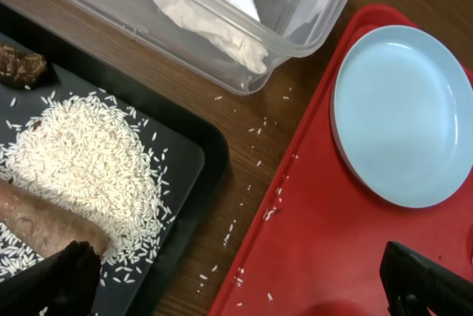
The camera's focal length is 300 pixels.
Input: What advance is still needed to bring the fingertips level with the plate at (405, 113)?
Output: The forward offset of the plate at (405, 113) from the gripper's fingertips along the gripper's axis is 23.1 centimetres.
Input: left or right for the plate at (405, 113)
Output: Horizontally, the plate at (405, 113) is offset from the gripper to the right.
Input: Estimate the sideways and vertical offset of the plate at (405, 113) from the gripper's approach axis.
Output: The sideways and vertical offset from the gripper's axis to the plate at (405, 113) is 17.7 centimetres to the right and 2.9 centimetres down.
